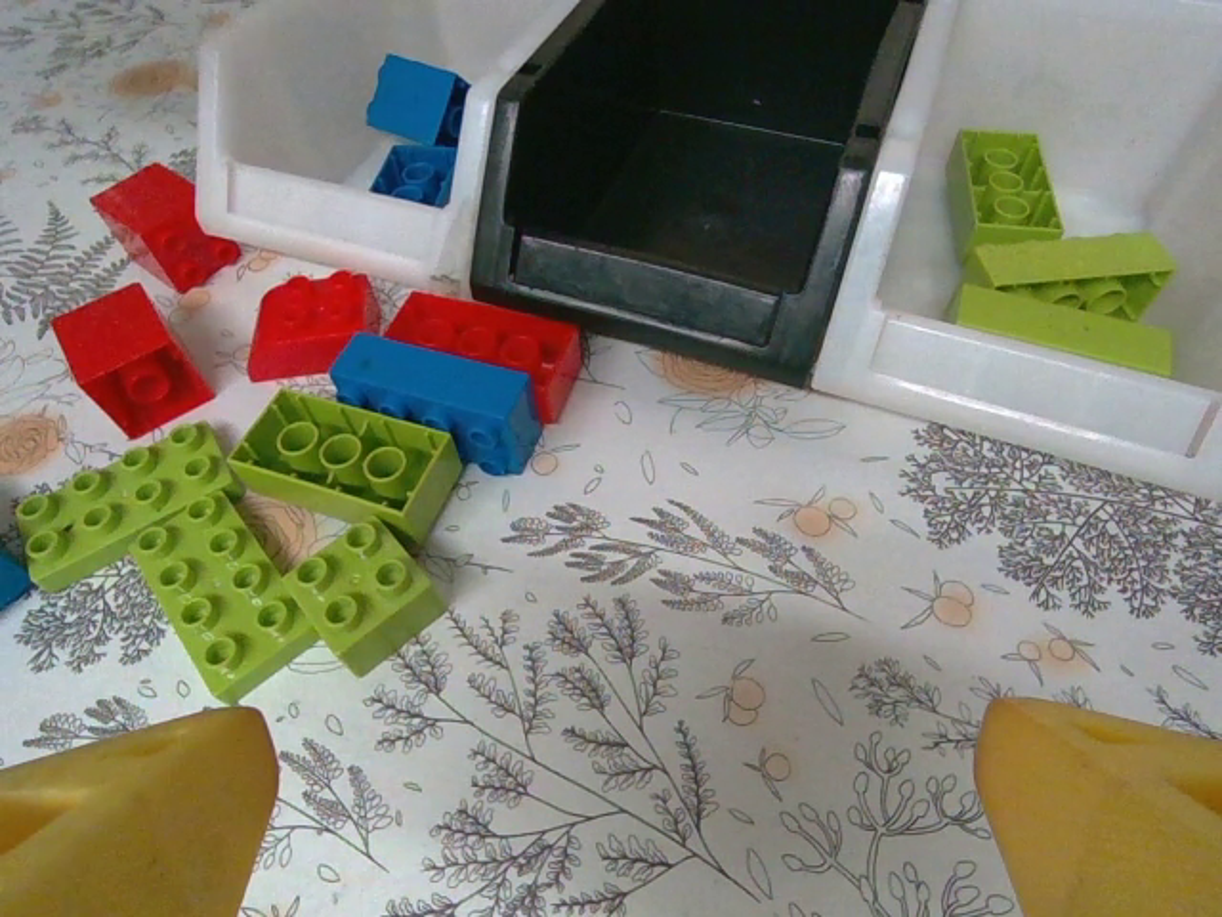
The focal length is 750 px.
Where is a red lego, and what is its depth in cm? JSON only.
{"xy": [146, 209], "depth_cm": 29.1}
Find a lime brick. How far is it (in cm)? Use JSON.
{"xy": [79, 526], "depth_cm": 23.3}
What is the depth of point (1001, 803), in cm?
8.9
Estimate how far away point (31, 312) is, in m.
0.306
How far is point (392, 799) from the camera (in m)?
0.194
